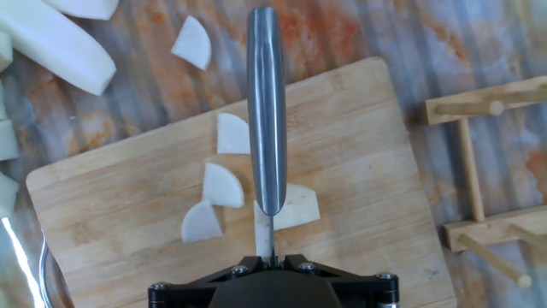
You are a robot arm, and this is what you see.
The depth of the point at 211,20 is thirty-five centimetres.
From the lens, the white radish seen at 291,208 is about thirty-one centimetres away.
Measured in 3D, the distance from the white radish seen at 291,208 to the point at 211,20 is eighteen centimetres.
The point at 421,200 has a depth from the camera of thirty-three centimetres.
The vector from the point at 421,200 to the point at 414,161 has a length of three centimetres.
